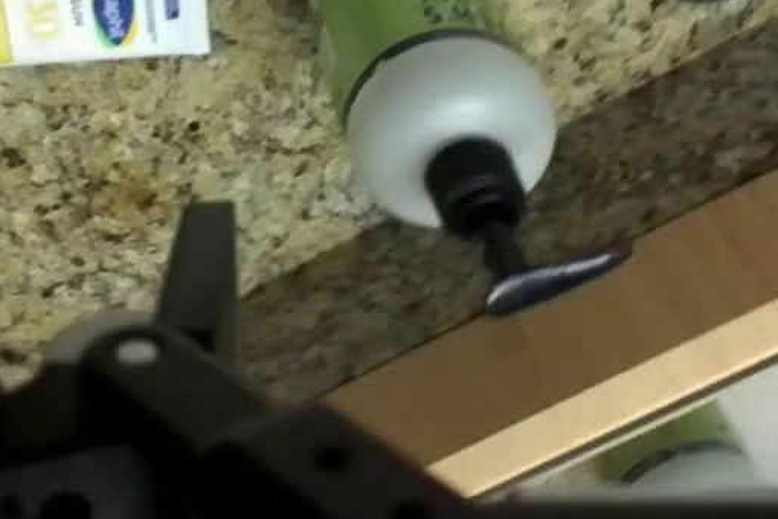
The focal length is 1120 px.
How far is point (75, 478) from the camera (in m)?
0.11
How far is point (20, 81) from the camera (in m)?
0.44
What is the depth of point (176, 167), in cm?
47.3
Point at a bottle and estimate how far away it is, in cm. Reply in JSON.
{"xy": [443, 107], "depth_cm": 33.5}
